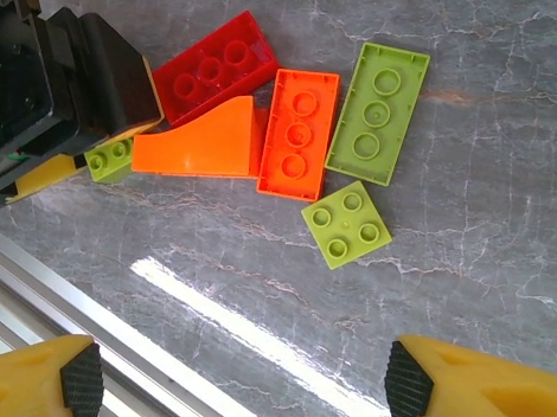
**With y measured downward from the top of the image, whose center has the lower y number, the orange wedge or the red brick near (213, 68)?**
the red brick

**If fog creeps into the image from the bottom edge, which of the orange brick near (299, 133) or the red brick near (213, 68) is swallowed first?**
the orange brick

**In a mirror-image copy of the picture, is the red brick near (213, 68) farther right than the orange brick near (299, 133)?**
yes

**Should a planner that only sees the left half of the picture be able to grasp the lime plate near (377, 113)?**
no

